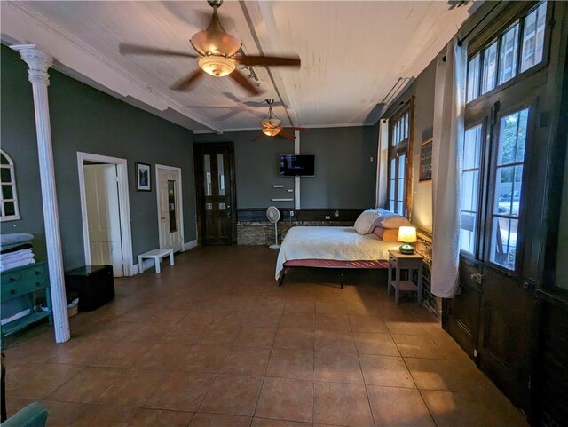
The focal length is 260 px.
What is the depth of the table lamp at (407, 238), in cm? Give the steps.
Edge pixels: (407, 225), (407, 254)
Actual size ~ 35.9 cm
Apparent size = 254 - 225 = 29 px
Distance from the camera = focal length * actual size / apparent size = 260 * 35.9 / 29 = 321.9 cm
